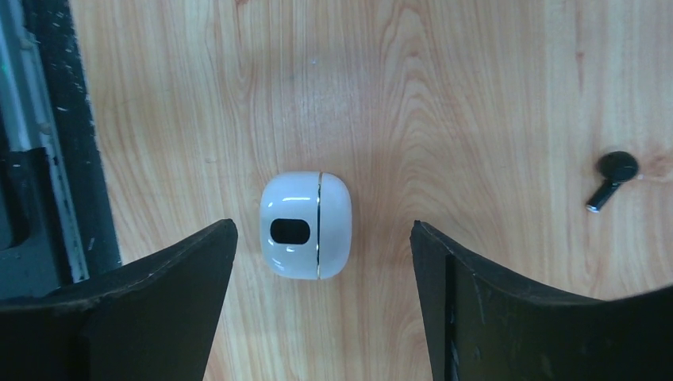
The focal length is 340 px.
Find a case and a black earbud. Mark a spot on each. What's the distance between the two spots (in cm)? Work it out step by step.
Case: at (305, 225), depth ≈ 15.9 cm
Black earbud: at (611, 178), depth ≈ 16.8 cm
Difference in the image plane ≈ 15.3 cm
Depth difference = 16.8 - 15.9 = 0.9 cm
Straight-line distance = sqrt(difference in the image plane^2 + depth difference^2) = sqrt(15.3^2 + 0.9^2) = 15.3 cm
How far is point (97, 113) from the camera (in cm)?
17.9
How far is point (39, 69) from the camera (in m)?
0.18
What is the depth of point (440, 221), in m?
0.18
